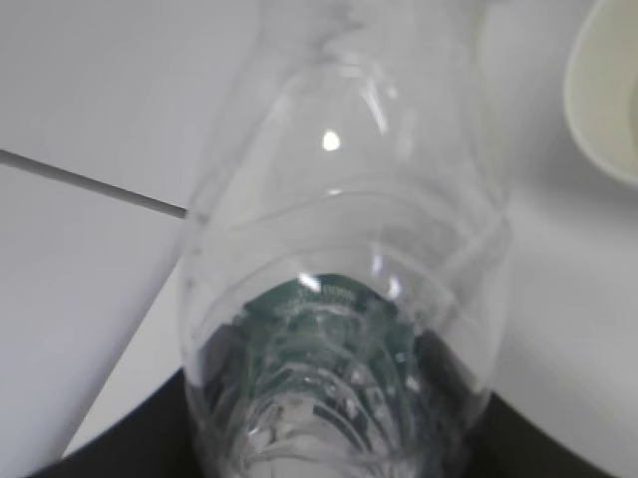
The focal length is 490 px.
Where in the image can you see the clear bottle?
[339, 300]

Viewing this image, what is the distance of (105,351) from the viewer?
1.328 feet

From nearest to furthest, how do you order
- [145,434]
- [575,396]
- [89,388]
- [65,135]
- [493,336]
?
1. [145,434]
2. [575,396]
3. [493,336]
4. [65,135]
5. [89,388]

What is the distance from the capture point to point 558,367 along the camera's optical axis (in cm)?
21.2

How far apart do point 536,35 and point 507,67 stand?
0.02 m

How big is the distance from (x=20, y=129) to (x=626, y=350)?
1.087 feet

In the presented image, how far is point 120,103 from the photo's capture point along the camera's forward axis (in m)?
0.32

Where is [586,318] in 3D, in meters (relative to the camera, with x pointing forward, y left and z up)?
(0.209, -0.113, -0.040)

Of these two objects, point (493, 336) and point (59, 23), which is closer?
point (493, 336)

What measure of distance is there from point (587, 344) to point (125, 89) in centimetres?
29.7

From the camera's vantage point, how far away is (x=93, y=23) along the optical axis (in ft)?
0.96

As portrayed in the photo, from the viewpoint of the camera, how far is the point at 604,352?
7.95 inches

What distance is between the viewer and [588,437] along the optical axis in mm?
198

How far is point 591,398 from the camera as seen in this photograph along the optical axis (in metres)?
0.20

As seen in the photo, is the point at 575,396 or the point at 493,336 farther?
the point at 493,336

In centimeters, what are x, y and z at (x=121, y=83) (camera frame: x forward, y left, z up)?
(31.6, 12.7, 9.0)

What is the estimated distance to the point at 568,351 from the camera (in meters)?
0.21

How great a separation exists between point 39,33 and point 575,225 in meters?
0.30
